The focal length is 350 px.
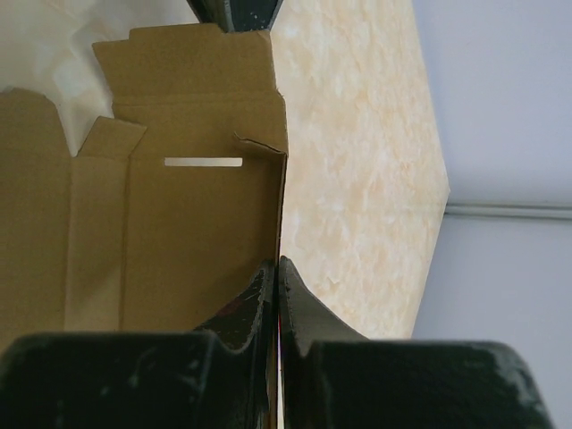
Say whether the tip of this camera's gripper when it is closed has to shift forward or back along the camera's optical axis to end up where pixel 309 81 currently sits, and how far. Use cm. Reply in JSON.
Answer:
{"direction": "forward", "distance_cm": 14.7}

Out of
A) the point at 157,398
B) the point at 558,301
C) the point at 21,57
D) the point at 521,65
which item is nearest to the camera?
the point at 157,398

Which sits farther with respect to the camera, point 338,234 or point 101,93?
point 338,234

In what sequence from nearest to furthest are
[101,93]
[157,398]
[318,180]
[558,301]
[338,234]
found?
[157,398], [101,93], [318,180], [338,234], [558,301]

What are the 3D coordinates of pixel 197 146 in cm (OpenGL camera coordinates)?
(-4.0, 3.2, -15.7)

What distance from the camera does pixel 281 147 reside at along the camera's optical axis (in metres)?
0.15

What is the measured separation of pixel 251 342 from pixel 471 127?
0.66 meters

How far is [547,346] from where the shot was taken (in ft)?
1.75

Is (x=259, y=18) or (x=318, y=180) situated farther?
(x=318, y=180)

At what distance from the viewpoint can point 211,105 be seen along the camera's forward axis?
151mm

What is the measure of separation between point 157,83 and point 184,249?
0.07m

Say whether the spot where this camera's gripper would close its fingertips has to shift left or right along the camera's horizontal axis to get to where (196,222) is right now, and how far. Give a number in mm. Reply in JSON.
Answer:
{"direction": "left", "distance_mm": 36}

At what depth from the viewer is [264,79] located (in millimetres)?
142

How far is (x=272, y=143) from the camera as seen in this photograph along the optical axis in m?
0.15

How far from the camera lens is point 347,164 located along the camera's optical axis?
35.8cm

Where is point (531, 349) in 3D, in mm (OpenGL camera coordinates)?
(382, -206, -539)

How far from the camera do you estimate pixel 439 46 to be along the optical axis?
0.52 metres

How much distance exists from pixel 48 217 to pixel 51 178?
0.053 ft

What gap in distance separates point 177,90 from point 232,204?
0.06 meters

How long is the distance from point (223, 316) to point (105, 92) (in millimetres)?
133

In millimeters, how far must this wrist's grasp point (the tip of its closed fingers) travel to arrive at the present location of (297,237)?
146

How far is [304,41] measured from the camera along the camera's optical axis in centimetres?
28.5

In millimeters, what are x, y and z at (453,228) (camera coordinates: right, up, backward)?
(356, -23, -741)

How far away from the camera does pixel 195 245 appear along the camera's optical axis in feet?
0.51

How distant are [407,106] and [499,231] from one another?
0.37m

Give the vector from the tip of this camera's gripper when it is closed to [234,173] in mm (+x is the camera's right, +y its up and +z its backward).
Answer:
(-18, 39, -3)

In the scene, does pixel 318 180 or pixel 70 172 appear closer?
pixel 70 172
